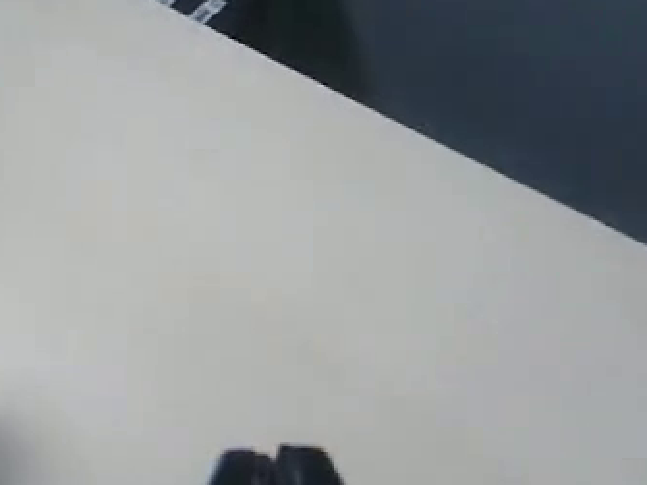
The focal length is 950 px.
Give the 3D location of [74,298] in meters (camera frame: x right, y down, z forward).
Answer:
(-0.129, 0.029, 0.487)

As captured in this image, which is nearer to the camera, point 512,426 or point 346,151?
point 512,426

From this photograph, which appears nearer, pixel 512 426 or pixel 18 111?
pixel 512 426

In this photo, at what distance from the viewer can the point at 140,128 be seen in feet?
1.824

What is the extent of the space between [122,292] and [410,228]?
0.524 feet

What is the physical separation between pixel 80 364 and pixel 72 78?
0.197m

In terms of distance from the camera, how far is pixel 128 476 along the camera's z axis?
1.426 feet

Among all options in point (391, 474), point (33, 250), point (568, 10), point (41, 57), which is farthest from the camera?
point (568, 10)

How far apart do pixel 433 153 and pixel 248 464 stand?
46.1cm

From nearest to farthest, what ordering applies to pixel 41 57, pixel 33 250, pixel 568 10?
pixel 33 250
pixel 41 57
pixel 568 10

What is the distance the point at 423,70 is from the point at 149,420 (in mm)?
584

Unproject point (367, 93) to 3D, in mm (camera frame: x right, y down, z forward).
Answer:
(47, -159, 1023)

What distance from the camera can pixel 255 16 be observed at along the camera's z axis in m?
0.897

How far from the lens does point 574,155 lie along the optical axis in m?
0.905

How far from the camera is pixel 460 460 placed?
450 mm

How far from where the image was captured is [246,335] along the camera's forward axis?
48.0 centimetres

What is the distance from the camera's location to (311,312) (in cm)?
49.1

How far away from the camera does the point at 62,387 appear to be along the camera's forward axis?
0.457 m

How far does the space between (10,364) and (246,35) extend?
50.9cm

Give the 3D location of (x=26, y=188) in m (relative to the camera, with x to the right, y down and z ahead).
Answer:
(-0.166, -0.030, 0.526)

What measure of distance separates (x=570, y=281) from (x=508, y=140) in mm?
448

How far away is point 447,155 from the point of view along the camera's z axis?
0.556 m
